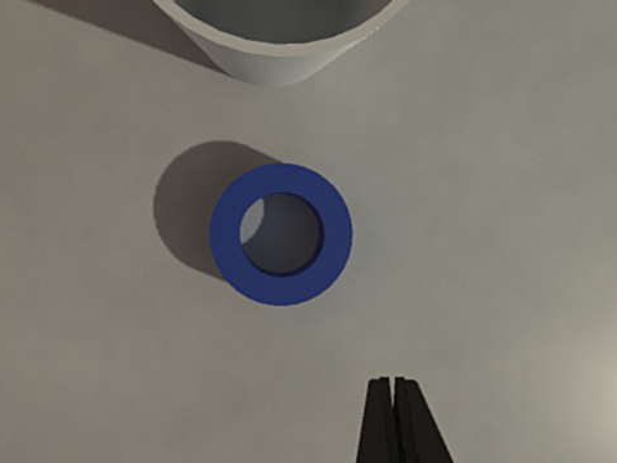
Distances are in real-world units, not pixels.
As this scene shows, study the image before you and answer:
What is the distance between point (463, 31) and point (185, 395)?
18.9 cm

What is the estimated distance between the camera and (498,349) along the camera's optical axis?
0.229 meters

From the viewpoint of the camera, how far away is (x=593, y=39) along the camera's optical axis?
0.230 m

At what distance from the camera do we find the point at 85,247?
21.1 cm

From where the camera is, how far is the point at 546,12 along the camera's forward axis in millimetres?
228

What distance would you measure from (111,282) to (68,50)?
0.297 ft

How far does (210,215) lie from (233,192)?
23 millimetres

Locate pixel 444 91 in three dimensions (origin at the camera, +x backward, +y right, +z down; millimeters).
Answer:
(-224, 57, -59)

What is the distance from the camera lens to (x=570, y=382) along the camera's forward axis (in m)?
0.233

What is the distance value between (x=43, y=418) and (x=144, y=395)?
1.53 inches

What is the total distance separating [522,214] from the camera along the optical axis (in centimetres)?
22.9

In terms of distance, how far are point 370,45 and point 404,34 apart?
0.015 metres

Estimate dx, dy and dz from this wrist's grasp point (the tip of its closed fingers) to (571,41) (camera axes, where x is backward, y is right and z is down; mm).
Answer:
(-122, 98, -115)

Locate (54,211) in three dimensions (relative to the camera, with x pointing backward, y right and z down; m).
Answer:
(-0.210, -0.098, -0.008)

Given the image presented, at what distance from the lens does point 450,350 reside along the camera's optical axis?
227 millimetres

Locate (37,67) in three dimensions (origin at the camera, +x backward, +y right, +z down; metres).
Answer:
(-0.208, -0.103, -0.063)

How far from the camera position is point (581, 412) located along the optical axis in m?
0.234

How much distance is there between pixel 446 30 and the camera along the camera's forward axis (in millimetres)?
223
